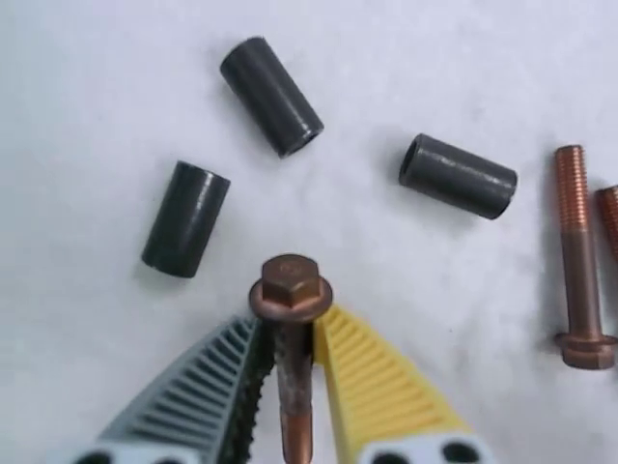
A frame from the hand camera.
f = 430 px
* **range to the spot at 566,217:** 158 mm
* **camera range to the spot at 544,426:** 163 mm
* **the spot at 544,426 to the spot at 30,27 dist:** 239 mm
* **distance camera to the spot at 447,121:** 163 mm
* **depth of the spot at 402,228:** 160 mm
